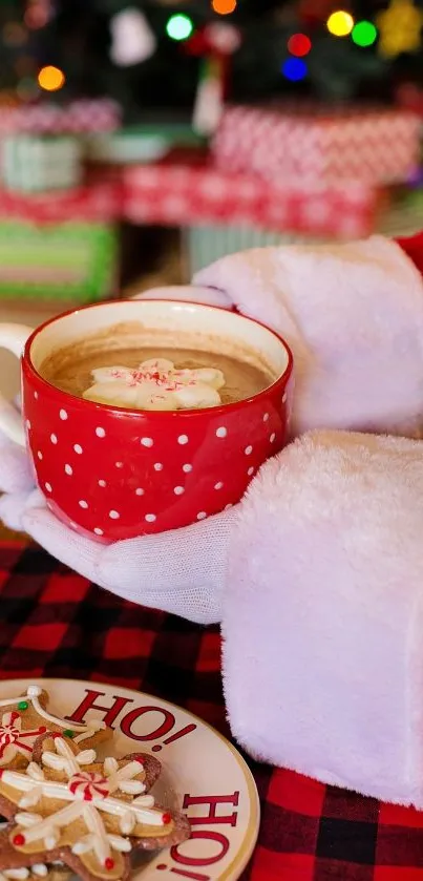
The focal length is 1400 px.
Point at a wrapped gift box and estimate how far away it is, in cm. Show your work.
Position in the image: (247, 202)
Edges: (123, 189), (375, 212)
Span in pixels = sqrt((375 - 123)^2 + (212 - 189)^2) = 253 px
Actual span ≈ 31.0 cm
Depth = focal length * actual span / span in pixels = 1400 * 31.0 / 253 = 171.5 cm
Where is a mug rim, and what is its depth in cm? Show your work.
Position in the image: (161, 413)
Edges: (22, 356), (291, 373)
Span in pixels = sqrt((291 - 22)^2 + (373 - 356)^2) = 270 px
Actual span ≈ 10.7 cm
Depth = focal length * actual span / span in pixels = 1400 * 10.7 / 270 = 55.5 cm
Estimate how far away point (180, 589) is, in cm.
55.3
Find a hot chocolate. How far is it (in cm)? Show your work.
Position in the image: (155, 374)
Edges: (40, 370), (273, 378)
Span in pixels = sqrt((273 - 40)^2 + (378 - 370)^2) = 233 px
Actual span ≈ 9.9 cm
Depth = focal length * actual span / span in pixels = 1400 * 9.9 / 233 = 59.5 cm
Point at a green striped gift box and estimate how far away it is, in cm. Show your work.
Position in the image: (231, 242)
Edges: (184, 247), (326, 238)
Span in pixels = sqrt((326 - 184)^2 + (247 - 238)^2) = 142 px
Actual span ≈ 18.7 cm
Depth = focal length * actual span / span in pixels = 1400 * 18.7 / 142 = 184.4 cm
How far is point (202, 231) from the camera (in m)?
1.84
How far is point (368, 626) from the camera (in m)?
0.50
